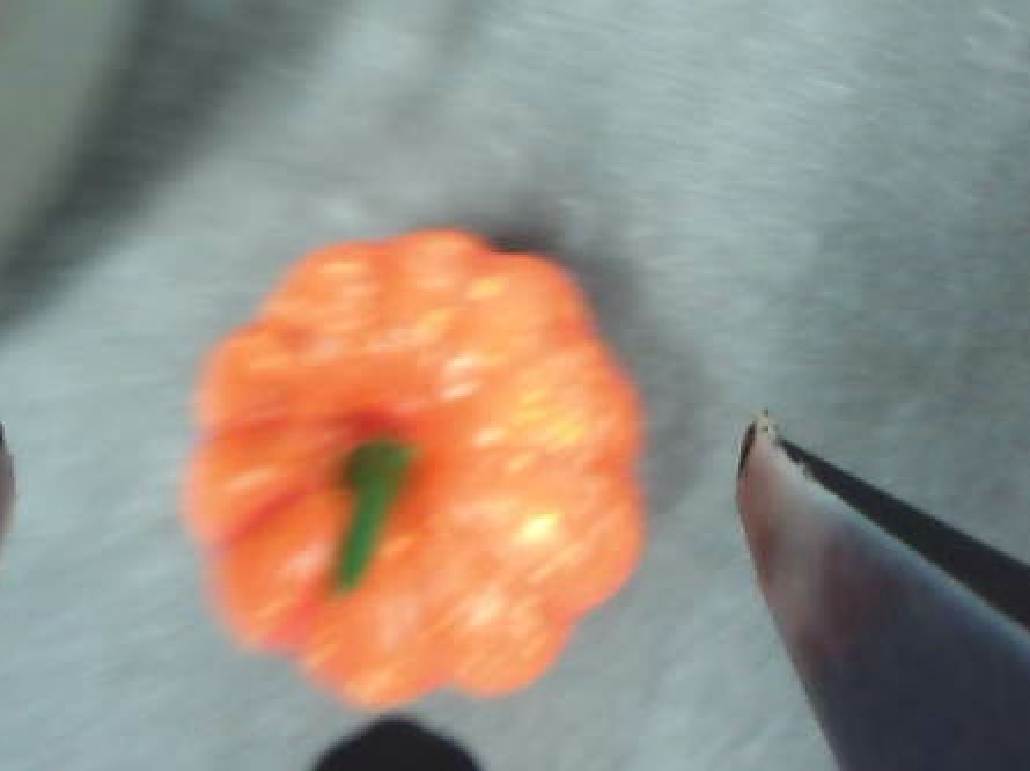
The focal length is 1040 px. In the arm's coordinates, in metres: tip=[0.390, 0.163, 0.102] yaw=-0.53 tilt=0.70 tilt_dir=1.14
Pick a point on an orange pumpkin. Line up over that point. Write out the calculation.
Orange pumpkin: pixel (415, 503)
Going straight down, the gripper lands at: (393, 482)
Offset right in the picture ≈ 0.003 m
Offset up in the picture ≈ -0.003 m
Picture right, in the arm's axes = (cos(yaw), sin(yaw)) = (cos(-0.53), sin(-0.53)) = (0.863, -0.506)
Picture up, in the arm's axes = (-sin(yaw), cos(yaw)) = (0.506, 0.863)
Move = offset right * picture right + offset up * picture up = 0.003 * (0.863, -0.506) + (-0.003) * (0.506, 0.863) = (0.001, -0.004) m
Goal = tip + move = (0.390, 0.163) + (0.001, -0.004) = (0.391, 0.159) m
Length of the move = sqrt(0.001^2 + (-0.004)^2) = 0.004 m
Lined up before moving (within 0.02 m)? 0.004 < 0.02, so yes
